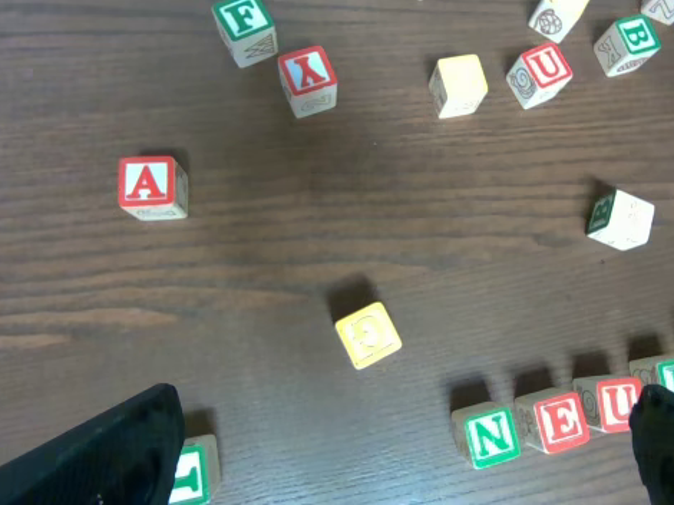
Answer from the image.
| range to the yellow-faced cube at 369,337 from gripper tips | 178 millimeters. |
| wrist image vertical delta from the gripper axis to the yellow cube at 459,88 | 30 millimeters up. |
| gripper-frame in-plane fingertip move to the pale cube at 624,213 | 150 millimeters to the right, 46 millimeters down. |
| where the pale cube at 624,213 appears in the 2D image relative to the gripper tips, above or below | Above. |
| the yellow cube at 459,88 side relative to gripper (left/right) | Right. |
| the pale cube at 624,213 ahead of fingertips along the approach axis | 223 millimeters. |
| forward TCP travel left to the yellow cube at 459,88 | 257 millimeters. |
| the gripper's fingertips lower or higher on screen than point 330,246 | Lower. |
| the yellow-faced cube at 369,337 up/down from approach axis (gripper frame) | 94 millimeters down. |
